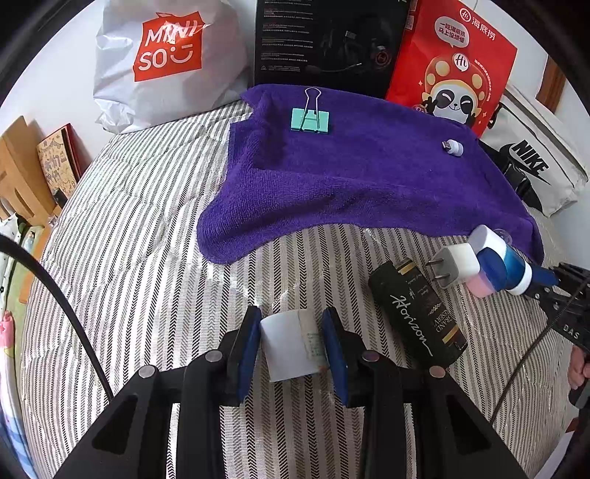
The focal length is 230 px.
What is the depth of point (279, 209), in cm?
13.4
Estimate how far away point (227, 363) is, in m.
0.07
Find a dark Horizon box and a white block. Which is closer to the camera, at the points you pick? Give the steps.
Dark Horizon box: pixel (417, 313), depth ≈ 11.8 cm
White block: pixel (291, 343), depth ≈ 9.3 cm
Compare the depths: 9.3 < 11.8
Answer: white block
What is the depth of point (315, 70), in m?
0.24
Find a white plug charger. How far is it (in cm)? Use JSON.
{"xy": [455, 265], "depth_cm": 12.5}
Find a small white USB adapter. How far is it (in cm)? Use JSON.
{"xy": [453, 147], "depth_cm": 23.9}
